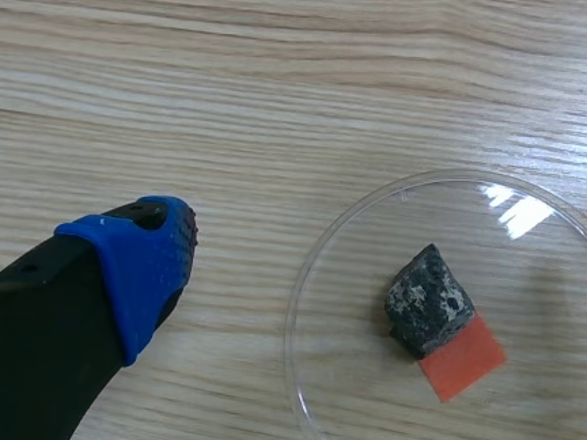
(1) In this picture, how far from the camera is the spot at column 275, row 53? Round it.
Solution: 17cm.
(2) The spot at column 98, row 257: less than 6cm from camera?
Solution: No.
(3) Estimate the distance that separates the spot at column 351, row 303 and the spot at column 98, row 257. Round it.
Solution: 8cm.
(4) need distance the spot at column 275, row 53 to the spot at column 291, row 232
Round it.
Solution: 6cm.
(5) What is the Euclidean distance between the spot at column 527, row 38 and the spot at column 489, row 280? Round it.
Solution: 8cm.
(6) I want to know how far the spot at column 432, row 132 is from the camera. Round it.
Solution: 16cm.
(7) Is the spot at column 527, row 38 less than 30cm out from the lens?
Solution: Yes.
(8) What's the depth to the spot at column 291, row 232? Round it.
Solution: 16cm.
